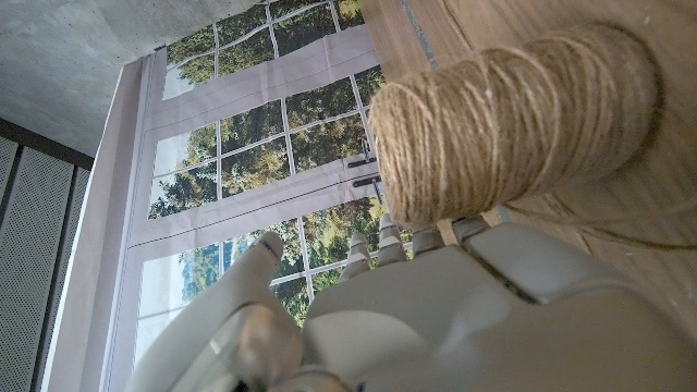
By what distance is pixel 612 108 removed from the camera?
9.6cm

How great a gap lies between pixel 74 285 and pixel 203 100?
0.548 metres

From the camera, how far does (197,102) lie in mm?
746

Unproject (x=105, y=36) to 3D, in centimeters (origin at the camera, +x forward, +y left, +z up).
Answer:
(88.4, 86.9, 55.6)

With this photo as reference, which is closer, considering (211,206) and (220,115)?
(211,206)

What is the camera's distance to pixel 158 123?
754 mm

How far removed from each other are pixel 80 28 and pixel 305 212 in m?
1.057

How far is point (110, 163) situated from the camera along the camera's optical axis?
28.67 inches

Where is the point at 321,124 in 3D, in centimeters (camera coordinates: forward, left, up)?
(62.4, 5.6, 18.4)

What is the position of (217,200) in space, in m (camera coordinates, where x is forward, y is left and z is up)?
(0.613, 0.319, 0.003)

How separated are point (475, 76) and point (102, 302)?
836 millimetres

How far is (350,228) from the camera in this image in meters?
0.523

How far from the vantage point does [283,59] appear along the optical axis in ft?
2.402

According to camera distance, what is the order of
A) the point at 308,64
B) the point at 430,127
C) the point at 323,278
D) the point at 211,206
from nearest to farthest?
the point at 430,127
the point at 323,278
the point at 211,206
the point at 308,64

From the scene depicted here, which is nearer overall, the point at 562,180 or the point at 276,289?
the point at 562,180

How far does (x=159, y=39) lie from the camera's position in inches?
36.14

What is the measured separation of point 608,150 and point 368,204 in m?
0.434

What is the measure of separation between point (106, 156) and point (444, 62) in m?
0.961

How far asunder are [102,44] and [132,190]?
63.3 cm

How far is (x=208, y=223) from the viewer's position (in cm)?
59.4

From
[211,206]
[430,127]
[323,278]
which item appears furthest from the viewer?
[211,206]

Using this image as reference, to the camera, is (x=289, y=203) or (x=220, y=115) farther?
(x=220, y=115)

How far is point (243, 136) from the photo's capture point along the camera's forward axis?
0.663 meters
